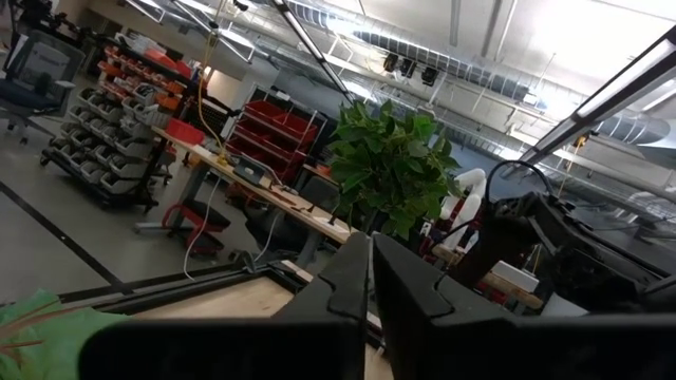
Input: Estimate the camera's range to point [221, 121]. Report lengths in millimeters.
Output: 3413 millimeters
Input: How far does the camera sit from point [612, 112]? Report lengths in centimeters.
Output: 233.0 centimeters
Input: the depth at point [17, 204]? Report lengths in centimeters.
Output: 232.9 centimeters
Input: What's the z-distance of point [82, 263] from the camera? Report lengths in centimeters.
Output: 208.4 centimeters
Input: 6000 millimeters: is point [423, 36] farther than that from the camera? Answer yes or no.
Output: No
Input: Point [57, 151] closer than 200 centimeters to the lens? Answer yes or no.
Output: No
